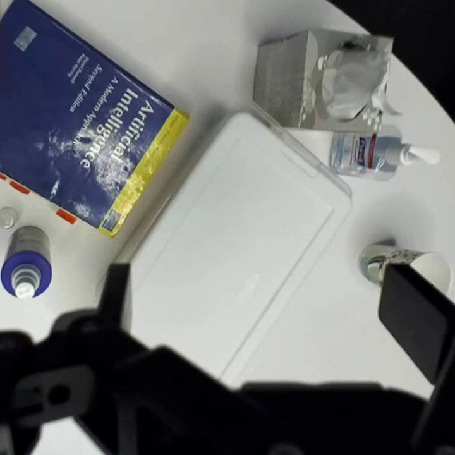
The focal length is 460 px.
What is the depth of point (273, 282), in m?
0.58
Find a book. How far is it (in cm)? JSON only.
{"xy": [55, 121], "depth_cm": 53.0}
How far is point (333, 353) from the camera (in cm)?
75.7
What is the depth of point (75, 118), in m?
0.53
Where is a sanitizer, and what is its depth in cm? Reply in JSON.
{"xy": [370, 154], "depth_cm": 65.2}
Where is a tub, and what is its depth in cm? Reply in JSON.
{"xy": [234, 240], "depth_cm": 55.7}
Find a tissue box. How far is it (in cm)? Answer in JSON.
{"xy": [281, 85], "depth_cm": 54.5}
